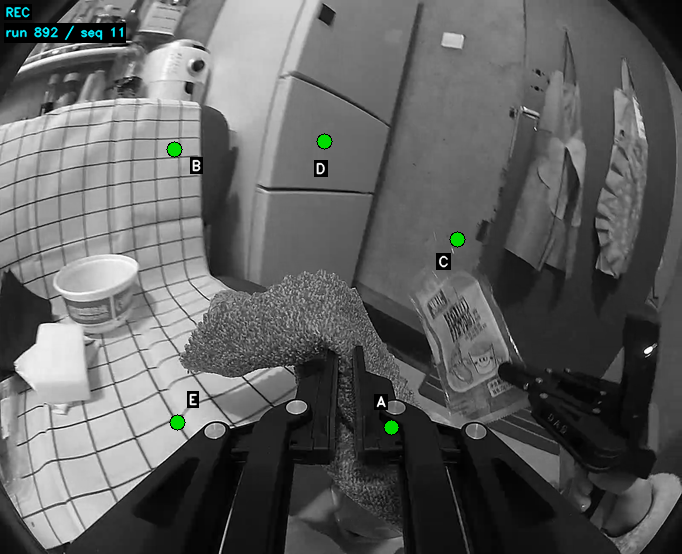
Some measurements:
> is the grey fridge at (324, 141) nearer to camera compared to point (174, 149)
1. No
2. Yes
1.
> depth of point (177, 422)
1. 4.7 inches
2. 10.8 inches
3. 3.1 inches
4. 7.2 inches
4.
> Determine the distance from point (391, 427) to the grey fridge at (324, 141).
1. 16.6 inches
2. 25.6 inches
2.
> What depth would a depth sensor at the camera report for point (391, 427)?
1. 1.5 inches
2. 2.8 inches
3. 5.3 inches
2.
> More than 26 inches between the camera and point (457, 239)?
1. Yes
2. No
1.
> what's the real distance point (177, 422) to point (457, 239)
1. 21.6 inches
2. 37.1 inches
2.
